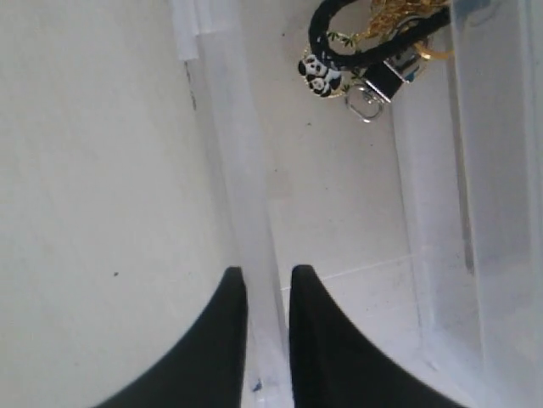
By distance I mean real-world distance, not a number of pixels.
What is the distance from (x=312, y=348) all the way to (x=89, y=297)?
0.402 feet

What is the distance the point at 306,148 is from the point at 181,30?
0.07 m

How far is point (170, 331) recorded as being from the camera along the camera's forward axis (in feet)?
0.60

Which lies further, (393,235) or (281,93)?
(393,235)

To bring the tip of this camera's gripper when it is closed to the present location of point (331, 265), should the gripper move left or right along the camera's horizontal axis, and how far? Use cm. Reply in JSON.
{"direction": "right", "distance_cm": 2.9}

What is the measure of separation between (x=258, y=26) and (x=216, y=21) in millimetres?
16

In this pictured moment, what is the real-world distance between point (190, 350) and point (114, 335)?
11.7 centimetres

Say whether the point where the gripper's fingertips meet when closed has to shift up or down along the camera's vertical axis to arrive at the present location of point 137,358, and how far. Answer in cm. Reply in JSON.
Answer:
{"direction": "down", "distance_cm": 4.1}

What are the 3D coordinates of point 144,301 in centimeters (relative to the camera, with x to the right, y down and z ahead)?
(-5.3, 4.8, 17.7)

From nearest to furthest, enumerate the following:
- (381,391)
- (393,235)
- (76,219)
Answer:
(381,391) → (76,219) → (393,235)

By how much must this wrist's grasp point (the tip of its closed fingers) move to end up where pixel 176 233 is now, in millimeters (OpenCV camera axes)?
(-38, -13, 53)

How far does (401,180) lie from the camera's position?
0.19 m

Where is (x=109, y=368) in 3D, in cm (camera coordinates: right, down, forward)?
(-6.8, 7.7, 17.9)

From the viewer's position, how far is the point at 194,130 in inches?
6.56

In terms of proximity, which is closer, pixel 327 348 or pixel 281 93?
pixel 327 348

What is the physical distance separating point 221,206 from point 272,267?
0.120 feet

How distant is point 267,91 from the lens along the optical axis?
17.0 cm

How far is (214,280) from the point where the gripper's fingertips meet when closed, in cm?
6.7

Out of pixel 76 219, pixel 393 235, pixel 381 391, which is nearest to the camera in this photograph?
pixel 381 391

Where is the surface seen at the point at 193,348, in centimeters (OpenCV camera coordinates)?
(-1.4, 3.0, 7.8)

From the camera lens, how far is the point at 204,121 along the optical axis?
0.17 meters

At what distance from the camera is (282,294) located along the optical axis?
0.624ft

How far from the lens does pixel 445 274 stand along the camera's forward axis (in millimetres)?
208

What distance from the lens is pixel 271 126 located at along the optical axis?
0.570 ft

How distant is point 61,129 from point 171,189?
0.149 ft

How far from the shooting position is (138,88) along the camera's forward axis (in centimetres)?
15.9
